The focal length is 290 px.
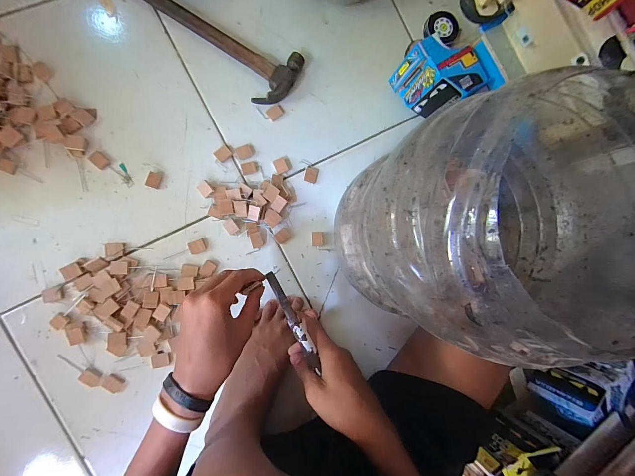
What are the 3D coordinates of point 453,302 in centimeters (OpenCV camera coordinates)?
(9.6, 4.6, 20.3)

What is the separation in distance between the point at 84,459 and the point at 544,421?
881 mm

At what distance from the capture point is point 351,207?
1.230 feet

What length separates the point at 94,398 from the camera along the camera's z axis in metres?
0.428

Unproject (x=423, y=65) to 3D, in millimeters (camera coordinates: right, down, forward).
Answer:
(159, -258, 432)

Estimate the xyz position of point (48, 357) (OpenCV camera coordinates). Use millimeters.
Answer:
(-393, 175, 419)

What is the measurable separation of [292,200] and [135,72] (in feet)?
1.042

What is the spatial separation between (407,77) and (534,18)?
16.7cm

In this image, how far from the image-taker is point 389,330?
0.515m

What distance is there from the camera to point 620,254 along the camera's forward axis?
283 millimetres

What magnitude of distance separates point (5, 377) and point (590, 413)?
101.8 centimetres

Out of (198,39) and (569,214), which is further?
(198,39)

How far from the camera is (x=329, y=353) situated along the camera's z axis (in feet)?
1.128

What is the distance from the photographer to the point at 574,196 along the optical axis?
12.76 inches

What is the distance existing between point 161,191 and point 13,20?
328mm

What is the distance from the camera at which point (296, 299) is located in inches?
18.69

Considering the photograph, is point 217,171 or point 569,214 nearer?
point 569,214

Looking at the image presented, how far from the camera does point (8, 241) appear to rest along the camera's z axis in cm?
41.6

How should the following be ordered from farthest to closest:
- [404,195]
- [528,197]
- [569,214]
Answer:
[528,197] > [569,214] > [404,195]

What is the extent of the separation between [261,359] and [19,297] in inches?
14.23

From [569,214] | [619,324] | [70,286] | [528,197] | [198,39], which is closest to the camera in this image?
[619,324]

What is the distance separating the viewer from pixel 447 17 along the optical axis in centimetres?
43.9

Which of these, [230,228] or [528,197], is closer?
[528,197]
